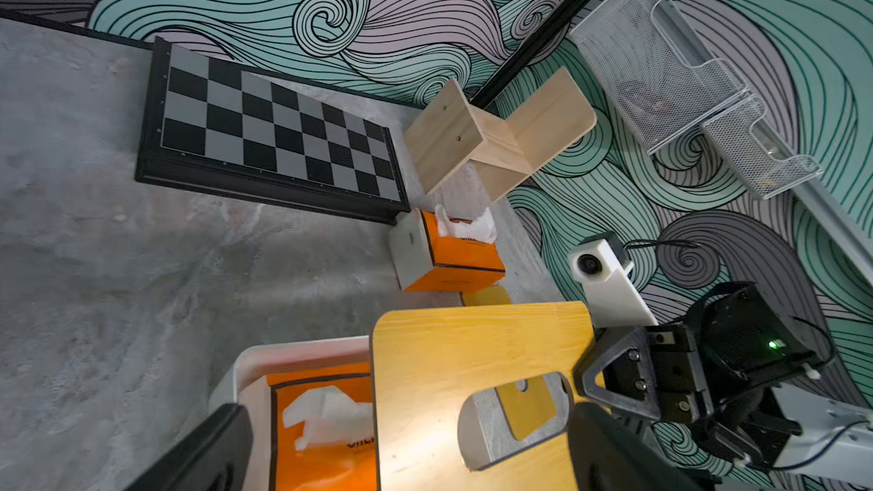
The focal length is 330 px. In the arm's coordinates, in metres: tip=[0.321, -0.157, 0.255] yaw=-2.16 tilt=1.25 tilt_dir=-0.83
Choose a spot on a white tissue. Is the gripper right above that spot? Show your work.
White tissue: at (337, 417)
Spot straight below the gripper: (216, 487)
Offset right in the image ≈ 0.051 m
Offset up in the image ≈ 0.037 m
Image right, in the arm's axes = (cos(yaw), sin(yaw)) = (cos(-2.16), sin(-2.16)) = (-0.556, -0.831)
Image up, in the arm's axes = (-sin(yaw), cos(yaw)) = (0.831, -0.556)
Move = offset right × image right + offset up × image up = 0.051 × (-0.556, -0.831) + 0.037 × (0.831, -0.556) = (0.002, -0.063) m
Goal = tip + move = (0.321, -0.157) + (0.002, -0.063) = (0.323, -0.220) m
Length of the move = √(0.002² + (-0.063)²) = 0.063 m
Lined up (within 0.02 m)? 0.063 ≥ 0.02, so no
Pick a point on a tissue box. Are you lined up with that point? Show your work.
Tissue box: at (442, 264)
Spot straight below the gripper: (216, 487)
Offset right in the image ≈ 0.178 m
Offset up in the image ≈ 0.218 m
Image right, in the arm's axes = (cos(yaw), sin(yaw)) = (cos(-2.16), sin(-2.16)) = (-0.556, -0.831)
Image up, in the arm's axes = (-sin(yaw), cos(yaw)) = (0.831, -0.556)
Move = offset right × image right + offset up × image up = 0.178 × (-0.556, -0.831) + 0.218 × (0.831, -0.556) = (0.082, -0.269) m
Goal = tip + move = (0.321, -0.157) + (0.082, -0.269) = (0.403, -0.426) m
Length of the move = √(0.082² + (-0.269)²) = 0.281 m
Lined up (within 0.02 m)? 0.281 ≥ 0.02, so no
